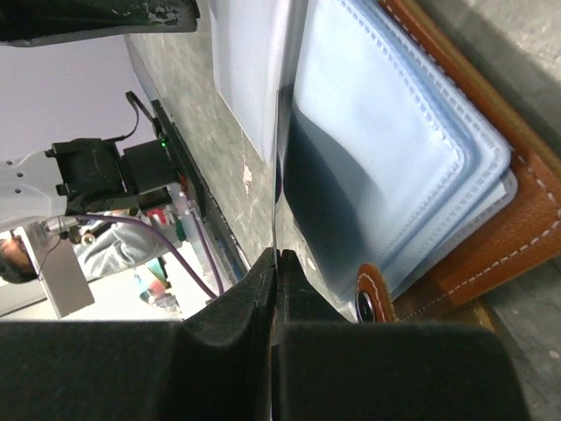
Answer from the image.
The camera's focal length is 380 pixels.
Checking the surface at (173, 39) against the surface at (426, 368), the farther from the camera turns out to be the surface at (173, 39).
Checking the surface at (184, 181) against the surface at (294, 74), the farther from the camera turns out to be the surface at (184, 181).
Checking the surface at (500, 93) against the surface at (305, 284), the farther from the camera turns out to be the surface at (305, 284).
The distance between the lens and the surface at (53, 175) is 16.9 inches.
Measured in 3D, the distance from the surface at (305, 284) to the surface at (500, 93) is 2.5 inches.
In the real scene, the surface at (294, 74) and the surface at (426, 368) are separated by 4.1 inches, point to point.
